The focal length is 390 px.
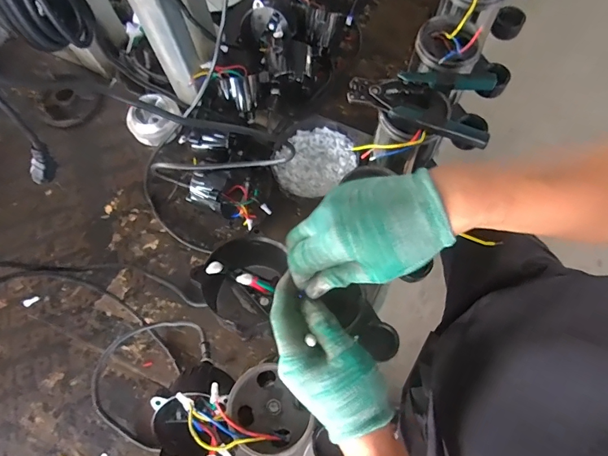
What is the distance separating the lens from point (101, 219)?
26.87 inches

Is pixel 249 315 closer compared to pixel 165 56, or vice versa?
pixel 249 315

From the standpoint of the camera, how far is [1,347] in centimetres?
61.4

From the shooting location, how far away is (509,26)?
0.741 meters

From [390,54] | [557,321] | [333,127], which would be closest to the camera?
[557,321]

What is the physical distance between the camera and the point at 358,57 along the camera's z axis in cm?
78.1

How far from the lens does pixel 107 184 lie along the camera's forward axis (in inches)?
27.81

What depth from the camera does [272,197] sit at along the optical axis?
0.661 m

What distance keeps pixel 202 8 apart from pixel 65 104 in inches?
13.63

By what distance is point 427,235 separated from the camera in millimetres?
290

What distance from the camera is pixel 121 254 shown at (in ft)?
2.151

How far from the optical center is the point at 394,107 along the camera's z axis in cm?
49.2

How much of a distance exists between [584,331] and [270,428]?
0.983ft

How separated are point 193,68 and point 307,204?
28.3 centimetres

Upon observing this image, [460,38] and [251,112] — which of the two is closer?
[460,38]

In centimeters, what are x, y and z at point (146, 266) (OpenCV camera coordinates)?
(-26.2, 6.5, 64.9)

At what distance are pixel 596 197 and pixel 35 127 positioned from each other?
865 mm

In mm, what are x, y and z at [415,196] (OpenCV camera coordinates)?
(85, -24, 295)

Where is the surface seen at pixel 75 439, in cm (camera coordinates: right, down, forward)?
(-33.3, 30.9, 56.5)

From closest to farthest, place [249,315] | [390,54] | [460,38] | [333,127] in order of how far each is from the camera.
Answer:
[249,315] < [460,38] < [333,127] < [390,54]

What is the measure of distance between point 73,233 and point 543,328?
0.703 m

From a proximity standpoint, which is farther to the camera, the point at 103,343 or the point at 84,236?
the point at 84,236

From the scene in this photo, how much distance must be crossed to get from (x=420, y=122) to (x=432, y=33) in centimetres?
17.4
